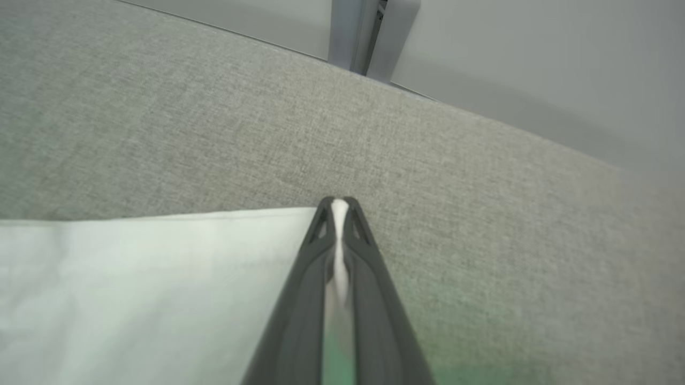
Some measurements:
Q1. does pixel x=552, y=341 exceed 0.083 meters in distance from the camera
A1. Yes.

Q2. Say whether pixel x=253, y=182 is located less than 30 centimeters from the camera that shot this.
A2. Yes.

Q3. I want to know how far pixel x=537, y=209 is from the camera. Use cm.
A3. Approximately 12.9 centimeters.

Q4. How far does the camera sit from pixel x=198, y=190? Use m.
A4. Approximately 0.113 meters.

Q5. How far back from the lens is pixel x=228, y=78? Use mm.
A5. Approximately 126 millimeters.

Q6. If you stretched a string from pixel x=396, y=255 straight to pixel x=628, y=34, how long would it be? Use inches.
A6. Approximately 15.2 inches.

